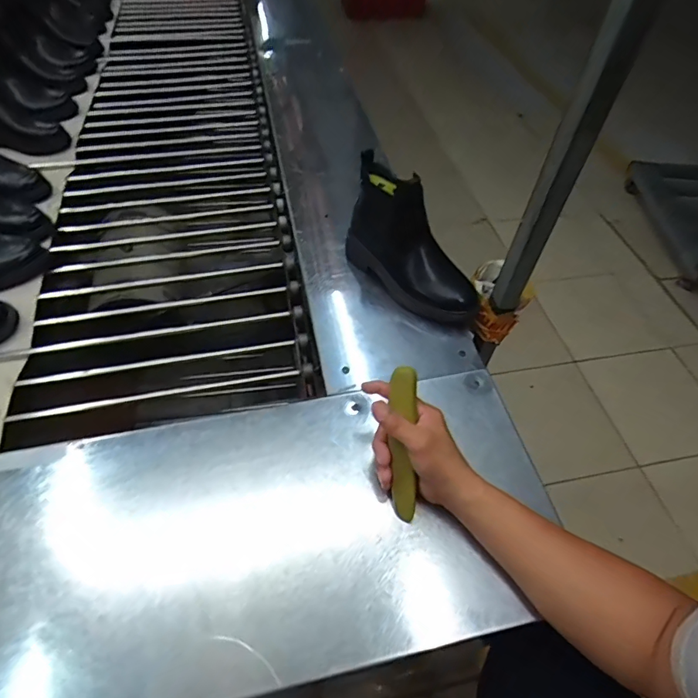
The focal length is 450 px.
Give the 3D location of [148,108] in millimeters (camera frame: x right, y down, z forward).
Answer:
(-514, -616, 1167)

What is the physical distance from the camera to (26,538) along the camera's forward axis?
0.494m

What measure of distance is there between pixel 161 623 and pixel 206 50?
1520 millimetres

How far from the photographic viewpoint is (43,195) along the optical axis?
90.3 cm

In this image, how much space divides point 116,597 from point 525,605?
1.369 feet

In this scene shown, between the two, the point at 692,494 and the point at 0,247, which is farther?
the point at 692,494

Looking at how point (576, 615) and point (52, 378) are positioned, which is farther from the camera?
point (52, 378)

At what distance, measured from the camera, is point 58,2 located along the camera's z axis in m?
1.388

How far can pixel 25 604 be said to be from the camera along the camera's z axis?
458 millimetres

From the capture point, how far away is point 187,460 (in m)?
0.551

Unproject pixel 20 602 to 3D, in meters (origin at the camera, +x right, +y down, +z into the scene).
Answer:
(-0.331, 0.255, 0.459)

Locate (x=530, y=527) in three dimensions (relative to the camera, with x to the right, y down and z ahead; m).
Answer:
(0.180, 0.177, 0.451)

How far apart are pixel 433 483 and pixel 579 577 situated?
15.5cm

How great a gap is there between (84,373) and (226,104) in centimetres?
83.5

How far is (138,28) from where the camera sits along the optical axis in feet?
4.974

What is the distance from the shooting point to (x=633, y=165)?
6.626 ft

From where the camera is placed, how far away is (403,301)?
71.0 cm

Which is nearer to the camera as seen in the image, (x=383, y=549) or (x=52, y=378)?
(x=383, y=549)

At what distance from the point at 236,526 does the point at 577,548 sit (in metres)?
0.355

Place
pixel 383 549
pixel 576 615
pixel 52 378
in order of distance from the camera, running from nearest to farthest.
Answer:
1. pixel 576 615
2. pixel 383 549
3. pixel 52 378

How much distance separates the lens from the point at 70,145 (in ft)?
3.368

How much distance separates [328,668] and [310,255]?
1.885 ft

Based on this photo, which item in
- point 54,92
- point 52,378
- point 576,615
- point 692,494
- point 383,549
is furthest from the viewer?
point 692,494
